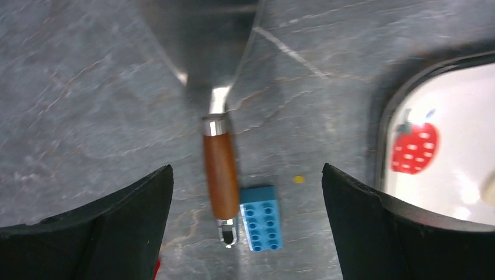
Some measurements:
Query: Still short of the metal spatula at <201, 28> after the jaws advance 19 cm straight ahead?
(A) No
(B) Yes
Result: A
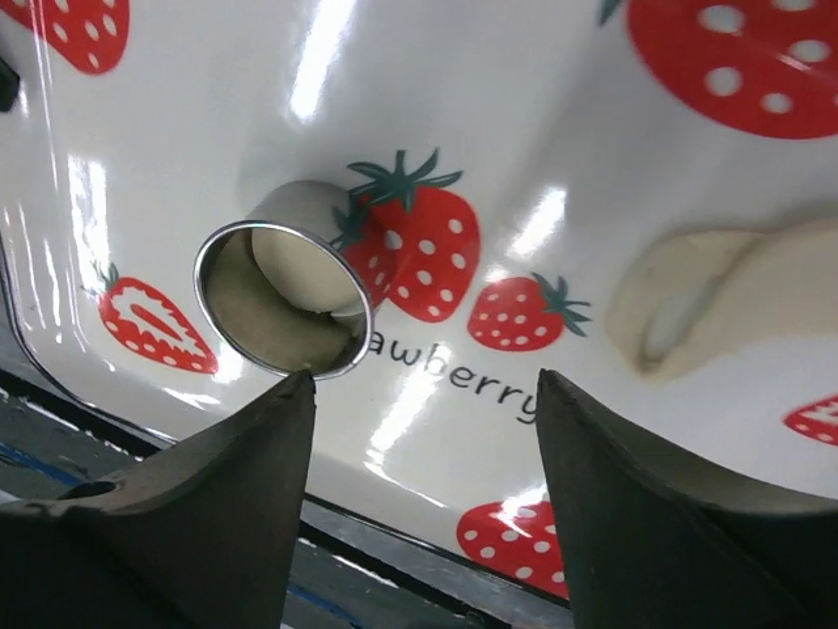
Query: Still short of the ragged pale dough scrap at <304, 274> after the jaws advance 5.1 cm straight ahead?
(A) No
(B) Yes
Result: B
